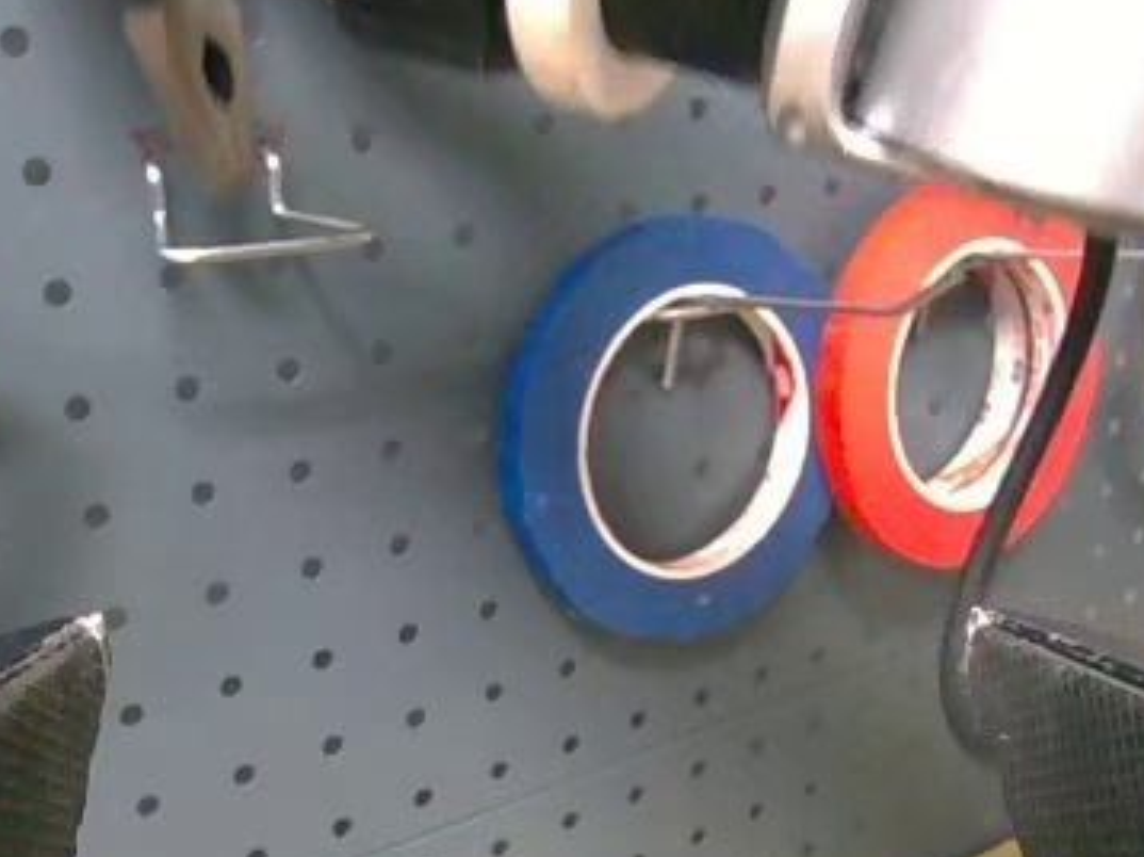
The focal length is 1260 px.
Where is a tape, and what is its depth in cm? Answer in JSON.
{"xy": [653, 270], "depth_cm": 31.3}
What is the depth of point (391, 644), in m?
0.324
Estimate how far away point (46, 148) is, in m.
0.247
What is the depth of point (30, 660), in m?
0.091
